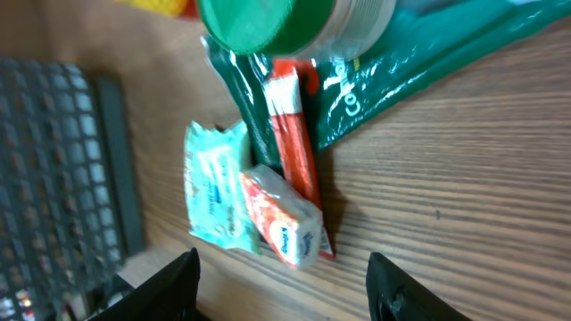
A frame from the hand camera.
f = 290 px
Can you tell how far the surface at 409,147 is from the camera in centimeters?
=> 17.4 centimeters
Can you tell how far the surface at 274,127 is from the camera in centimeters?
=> 21.1 centimeters
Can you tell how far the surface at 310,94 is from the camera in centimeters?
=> 19.9 centimeters
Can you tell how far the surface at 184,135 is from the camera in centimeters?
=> 34.2 centimeters
